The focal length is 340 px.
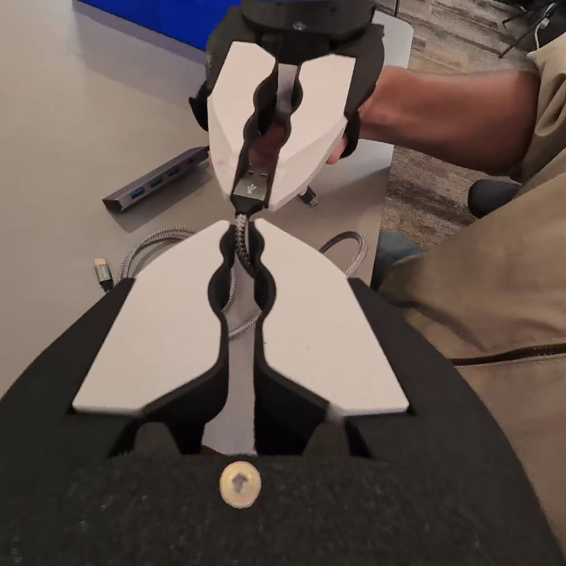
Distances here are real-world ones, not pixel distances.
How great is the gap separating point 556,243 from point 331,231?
6.77 inches

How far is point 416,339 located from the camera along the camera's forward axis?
0.083 meters

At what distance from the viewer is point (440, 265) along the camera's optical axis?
37.3 cm

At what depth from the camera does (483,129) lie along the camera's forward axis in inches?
12.98

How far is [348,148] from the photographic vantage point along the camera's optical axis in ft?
0.704

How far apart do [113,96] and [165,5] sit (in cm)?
14.0

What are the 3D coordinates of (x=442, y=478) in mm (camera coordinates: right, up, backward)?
(24, -30, -60)

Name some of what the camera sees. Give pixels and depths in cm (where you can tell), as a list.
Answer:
- grey USB hub (156,181): 27.0 cm
- grey braided USB cable (242,240)

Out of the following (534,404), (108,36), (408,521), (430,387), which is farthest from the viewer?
(108,36)

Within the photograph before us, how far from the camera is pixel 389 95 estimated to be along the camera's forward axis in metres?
0.301

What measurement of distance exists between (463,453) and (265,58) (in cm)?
18.0

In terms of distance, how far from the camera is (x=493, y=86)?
12.48 inches

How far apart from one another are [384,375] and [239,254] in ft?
0.260

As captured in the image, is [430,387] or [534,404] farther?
[534,404]

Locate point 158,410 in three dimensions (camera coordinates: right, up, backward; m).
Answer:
(-0.024, -0.023, -0.064)

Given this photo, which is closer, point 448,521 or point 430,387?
point 448,521

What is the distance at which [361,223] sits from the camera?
1.127 feet

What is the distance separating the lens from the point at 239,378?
25.0 cm
